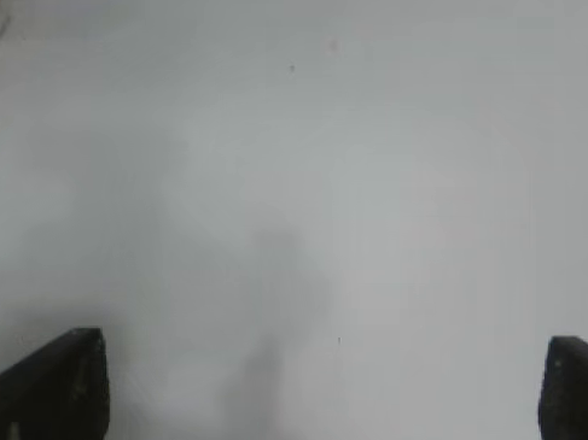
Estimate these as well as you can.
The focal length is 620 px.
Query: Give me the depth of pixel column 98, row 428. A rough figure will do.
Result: About 12 cm
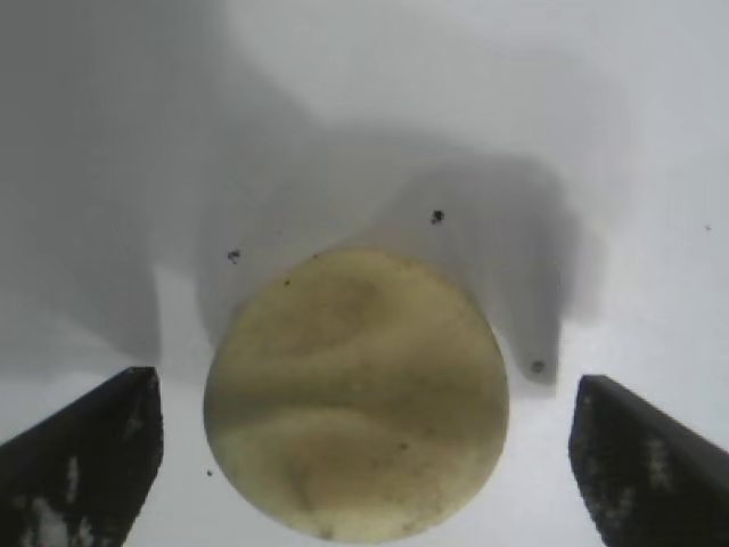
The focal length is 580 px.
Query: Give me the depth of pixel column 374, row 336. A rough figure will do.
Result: About 11 cm
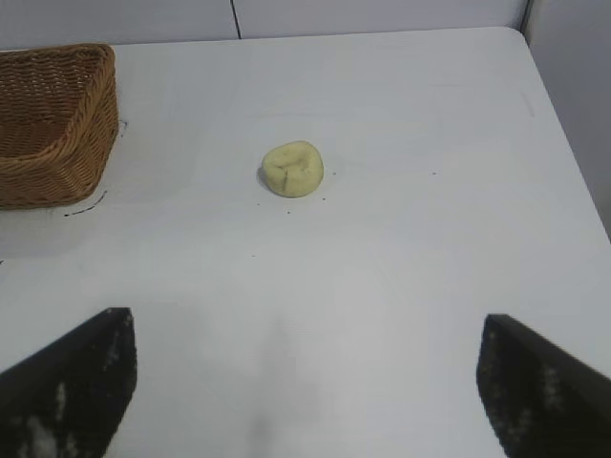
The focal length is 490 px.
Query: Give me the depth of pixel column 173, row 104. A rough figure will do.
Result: About 64 cm
